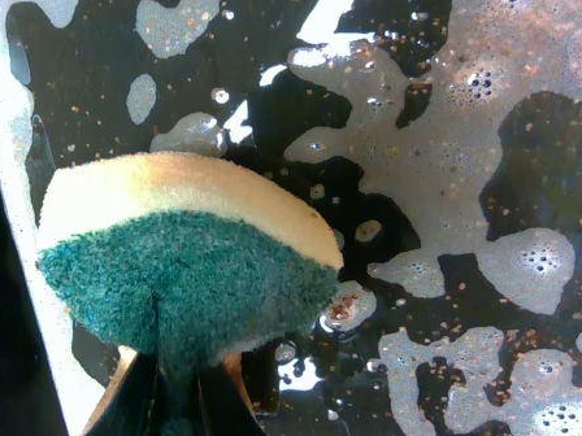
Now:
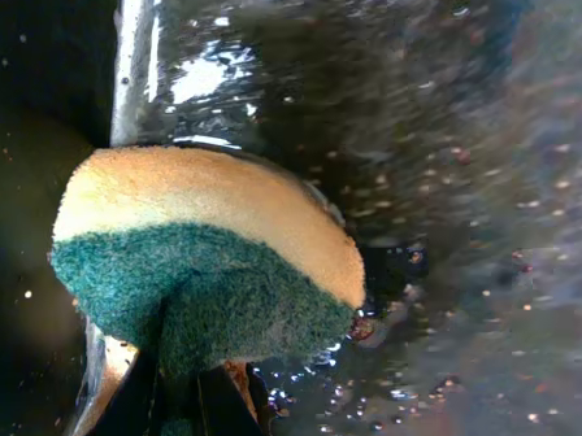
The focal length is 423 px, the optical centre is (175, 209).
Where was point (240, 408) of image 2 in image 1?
on the gripper
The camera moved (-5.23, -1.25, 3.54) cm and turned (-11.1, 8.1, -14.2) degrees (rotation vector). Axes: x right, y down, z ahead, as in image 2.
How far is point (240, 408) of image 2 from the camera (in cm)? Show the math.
In image 1: it moves with the camera, so can't triangulate
Depth by eye: about 6.3 cm
